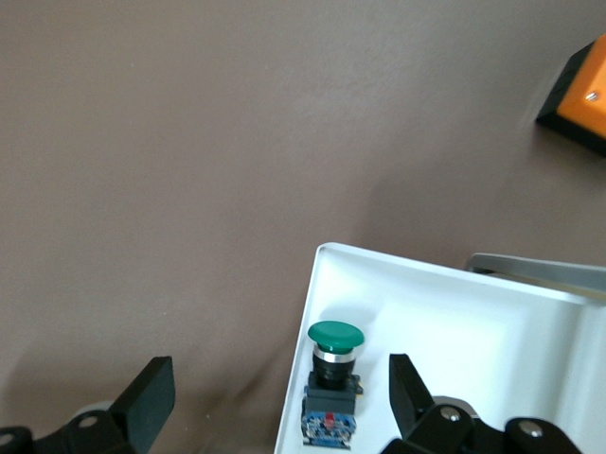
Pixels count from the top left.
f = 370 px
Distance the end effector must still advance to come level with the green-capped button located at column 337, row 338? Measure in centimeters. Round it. 7 centimeters
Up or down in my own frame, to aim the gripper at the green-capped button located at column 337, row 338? down
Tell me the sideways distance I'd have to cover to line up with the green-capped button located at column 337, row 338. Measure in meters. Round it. 0.03 meters to the right
